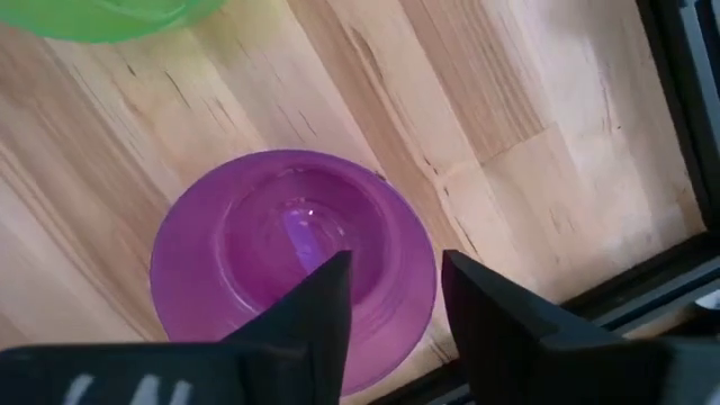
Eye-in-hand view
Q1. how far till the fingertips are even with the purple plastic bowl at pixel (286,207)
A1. The purple plastic bowl at pixel (286,207) is 8.6 centimetres ahead.

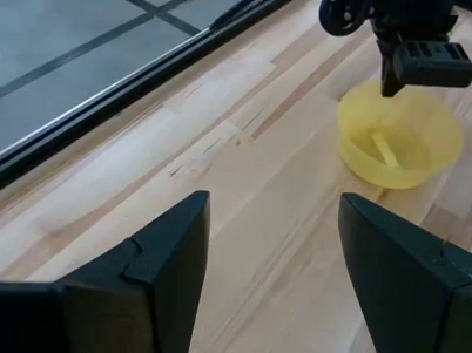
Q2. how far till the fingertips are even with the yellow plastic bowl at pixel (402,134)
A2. The yellow plastic bowl at pixel (402,134) is 28.8 centimetres ahead.

